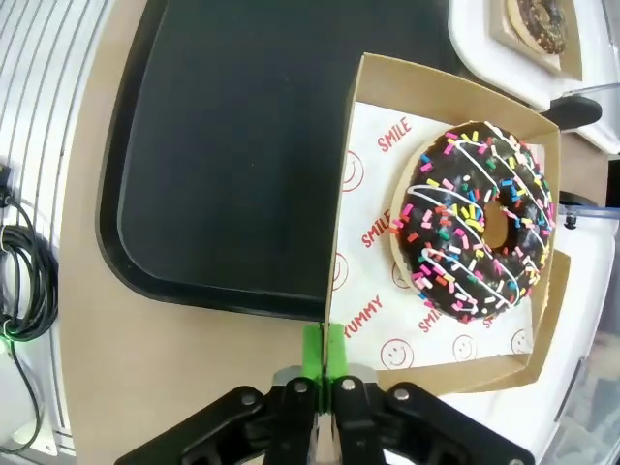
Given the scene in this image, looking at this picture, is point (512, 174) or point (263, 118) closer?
point (512, 174)

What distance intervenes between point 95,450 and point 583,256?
1.949ft

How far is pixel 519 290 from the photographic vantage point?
13.2 cm

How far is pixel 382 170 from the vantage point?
14.5cm

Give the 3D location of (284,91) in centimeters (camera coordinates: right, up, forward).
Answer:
(-2.0, 11.6, 25.5)

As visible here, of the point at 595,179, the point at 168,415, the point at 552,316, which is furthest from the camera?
the point at 595,179

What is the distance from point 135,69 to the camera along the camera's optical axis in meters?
0.226

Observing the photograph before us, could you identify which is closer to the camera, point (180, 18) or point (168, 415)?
point (180, 18)

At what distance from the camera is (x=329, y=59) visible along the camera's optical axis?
0.849 feet

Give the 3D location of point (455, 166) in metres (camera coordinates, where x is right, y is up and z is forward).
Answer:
(0.054, 0.028, 0.121)

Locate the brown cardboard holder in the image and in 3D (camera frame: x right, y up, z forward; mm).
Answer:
(453,377), at (72, -69, 155)

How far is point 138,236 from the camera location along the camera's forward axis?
0.810 feet

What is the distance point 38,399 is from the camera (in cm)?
35.8

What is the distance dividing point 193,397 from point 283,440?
0.232m

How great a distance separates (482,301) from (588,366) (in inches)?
14.98

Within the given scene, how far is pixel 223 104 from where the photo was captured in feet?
0.813

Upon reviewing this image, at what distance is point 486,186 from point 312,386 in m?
0.097

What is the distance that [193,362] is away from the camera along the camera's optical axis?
26.6cm
